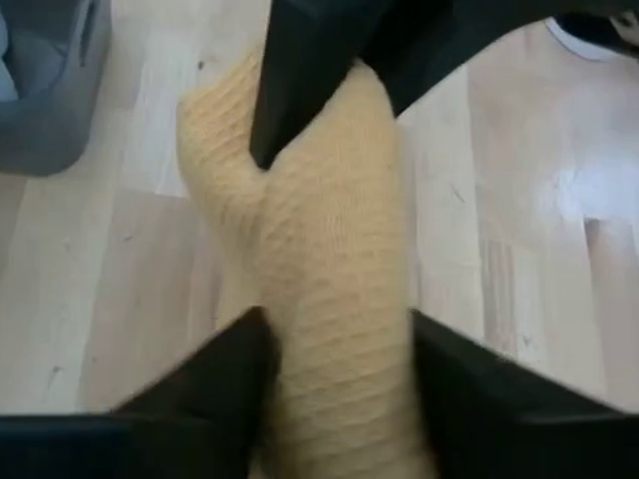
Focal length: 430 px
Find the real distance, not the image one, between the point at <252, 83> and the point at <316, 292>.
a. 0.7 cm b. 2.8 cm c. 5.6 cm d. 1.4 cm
c. 5.6 cm
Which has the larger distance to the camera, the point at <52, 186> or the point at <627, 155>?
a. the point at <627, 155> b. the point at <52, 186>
a. the point at <627, 155>
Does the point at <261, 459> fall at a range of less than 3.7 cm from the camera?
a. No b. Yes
a. No
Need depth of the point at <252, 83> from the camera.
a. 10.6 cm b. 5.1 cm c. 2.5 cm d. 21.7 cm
a. 10.6 cm
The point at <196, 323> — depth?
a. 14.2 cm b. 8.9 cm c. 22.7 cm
c. 22.7 cm
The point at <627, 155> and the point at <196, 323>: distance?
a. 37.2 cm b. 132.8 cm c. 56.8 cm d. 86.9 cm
a. 37.2 cm
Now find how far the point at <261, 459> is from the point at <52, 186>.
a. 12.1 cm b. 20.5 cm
b. 20.5 cm
